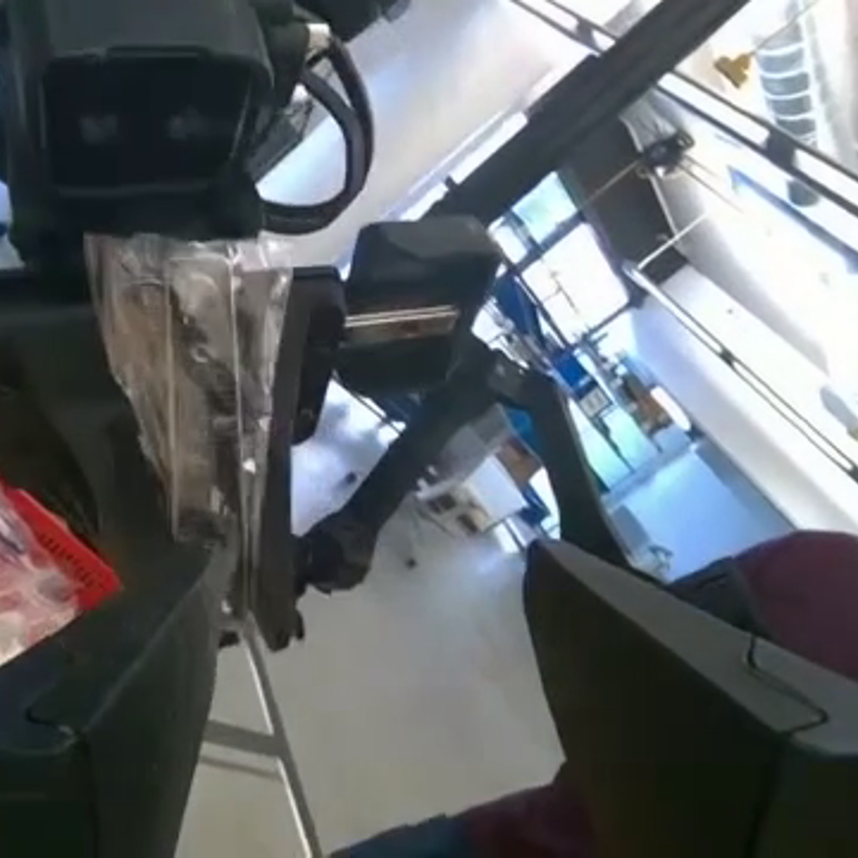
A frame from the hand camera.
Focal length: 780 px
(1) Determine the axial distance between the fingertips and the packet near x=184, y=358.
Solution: The packet near x=184, y=358: 40 millimeters.
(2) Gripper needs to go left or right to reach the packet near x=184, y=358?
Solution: The packet near x=184, y=358? left.
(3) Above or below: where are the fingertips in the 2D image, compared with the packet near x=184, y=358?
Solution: The fingertips appear below the packet near x=184, y=358 in the 2D image.
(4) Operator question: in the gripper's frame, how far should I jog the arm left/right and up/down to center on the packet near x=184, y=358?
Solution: Shift 34 millimeters left and 21 millimeters up.
